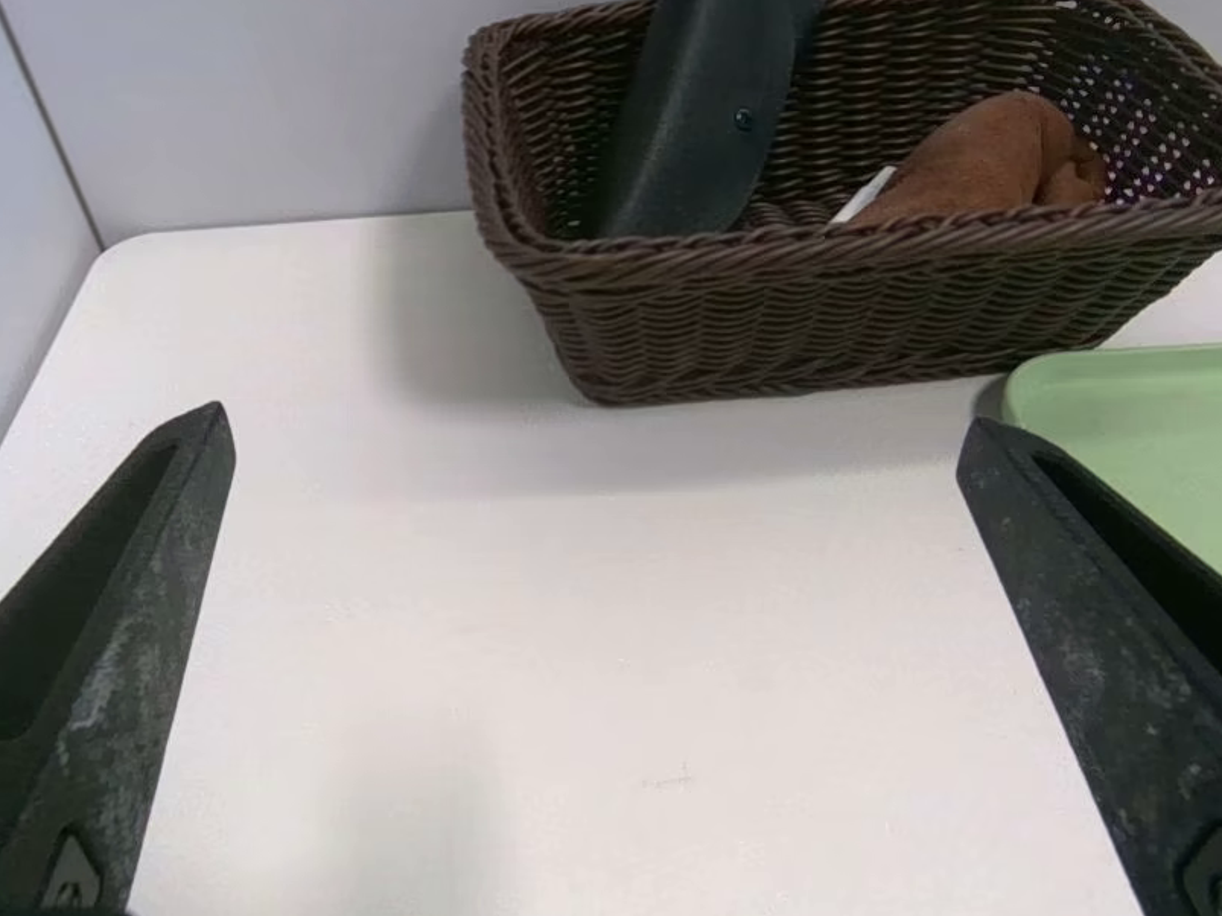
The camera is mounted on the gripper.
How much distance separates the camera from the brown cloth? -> 40.3 centimetres
